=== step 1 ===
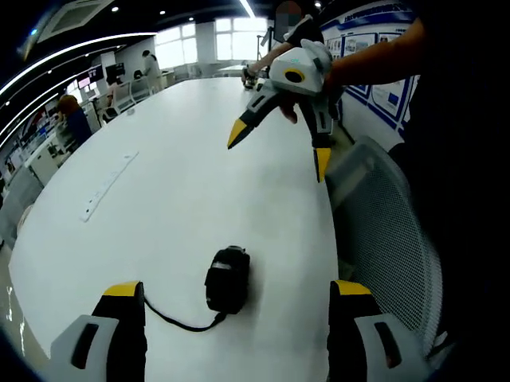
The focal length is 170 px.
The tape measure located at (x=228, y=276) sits 17.1cm from the camera.
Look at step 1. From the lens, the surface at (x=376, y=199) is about 27.1cm away.
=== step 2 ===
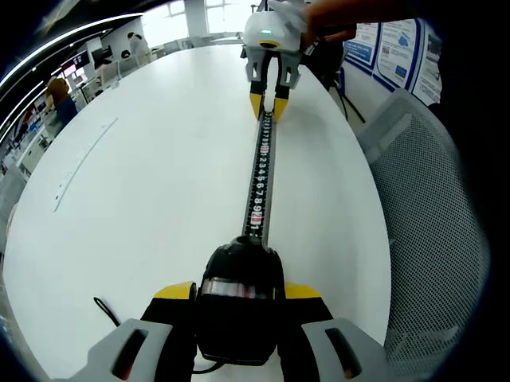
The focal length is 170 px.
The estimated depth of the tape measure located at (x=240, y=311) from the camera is 6.5cm.
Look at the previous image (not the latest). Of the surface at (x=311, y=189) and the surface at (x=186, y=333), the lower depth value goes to the surface at (x=186, y=333).
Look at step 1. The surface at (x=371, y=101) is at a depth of 152.5cm.
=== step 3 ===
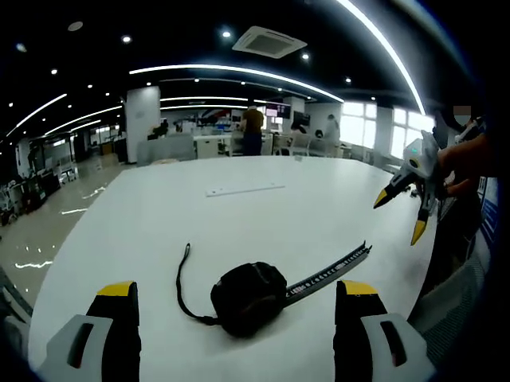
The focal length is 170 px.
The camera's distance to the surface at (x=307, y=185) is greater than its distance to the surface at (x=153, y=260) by 39.6cm.
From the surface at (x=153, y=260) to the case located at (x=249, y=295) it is 21.0cm.
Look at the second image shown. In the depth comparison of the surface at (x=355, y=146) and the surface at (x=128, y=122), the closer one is the surface at (x=355, y=146).
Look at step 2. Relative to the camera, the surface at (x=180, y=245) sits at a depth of 16.3cm.
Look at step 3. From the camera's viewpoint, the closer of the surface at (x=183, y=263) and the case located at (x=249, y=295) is the case located at (x=249, y=295).
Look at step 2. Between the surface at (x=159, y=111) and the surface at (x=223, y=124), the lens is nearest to the surface at (x=223, y=124).
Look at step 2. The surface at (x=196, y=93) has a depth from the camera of 35.0cm.
